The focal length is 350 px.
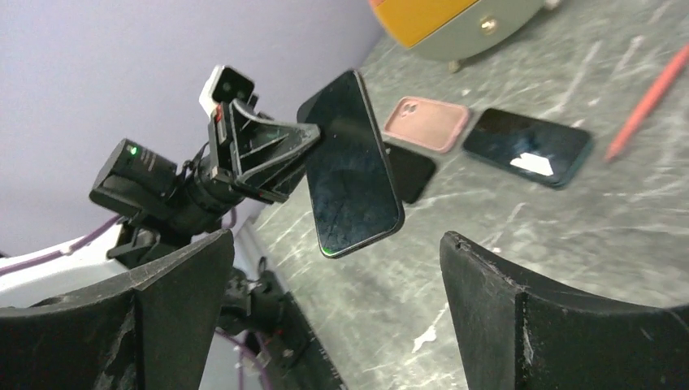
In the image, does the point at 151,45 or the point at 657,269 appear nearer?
the point at 657,269

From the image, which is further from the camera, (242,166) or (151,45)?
(151,45)

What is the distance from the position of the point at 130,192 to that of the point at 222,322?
0.844ft

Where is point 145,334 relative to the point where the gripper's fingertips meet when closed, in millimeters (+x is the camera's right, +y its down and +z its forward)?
(-44, 16, -64)

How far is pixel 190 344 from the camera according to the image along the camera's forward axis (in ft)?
0.357

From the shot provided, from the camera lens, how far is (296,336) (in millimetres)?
548

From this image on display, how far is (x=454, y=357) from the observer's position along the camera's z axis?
1.247ft

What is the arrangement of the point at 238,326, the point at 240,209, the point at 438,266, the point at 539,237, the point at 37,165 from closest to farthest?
1. the point at 539,237
2. the point at 438,266
3. the point at 238,326
4. the point at 37,165
5. the point at 240,209

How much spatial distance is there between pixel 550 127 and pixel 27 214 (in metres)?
0.849

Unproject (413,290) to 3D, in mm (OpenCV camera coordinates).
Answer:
(80, 124, 452)

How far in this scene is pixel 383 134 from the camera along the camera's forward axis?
626mm

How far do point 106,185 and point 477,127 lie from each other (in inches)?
17.23

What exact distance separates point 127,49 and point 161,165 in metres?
0.380

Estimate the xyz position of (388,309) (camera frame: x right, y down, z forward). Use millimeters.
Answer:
(50, 153, 463)

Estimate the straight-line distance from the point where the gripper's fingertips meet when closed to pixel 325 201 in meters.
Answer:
0.125

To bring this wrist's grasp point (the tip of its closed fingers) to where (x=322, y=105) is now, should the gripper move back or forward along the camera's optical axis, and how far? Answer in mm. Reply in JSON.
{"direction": "forward", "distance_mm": 150}

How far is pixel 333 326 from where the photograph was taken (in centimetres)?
51.6

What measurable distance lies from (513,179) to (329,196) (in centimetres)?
26.2

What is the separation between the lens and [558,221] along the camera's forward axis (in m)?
0.368

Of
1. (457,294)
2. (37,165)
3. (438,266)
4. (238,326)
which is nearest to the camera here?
(457,294)

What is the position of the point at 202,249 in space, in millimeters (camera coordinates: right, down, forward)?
(-50, 19, 119)

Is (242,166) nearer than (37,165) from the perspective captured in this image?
Yes

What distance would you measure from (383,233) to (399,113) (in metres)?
0.426

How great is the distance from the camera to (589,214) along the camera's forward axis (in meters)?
0.350

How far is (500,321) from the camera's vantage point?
88mm

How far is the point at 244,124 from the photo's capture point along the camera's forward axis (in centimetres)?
34.2

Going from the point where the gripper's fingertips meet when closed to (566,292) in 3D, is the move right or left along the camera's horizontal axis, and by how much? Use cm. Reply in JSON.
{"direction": "right", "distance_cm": 5.5}
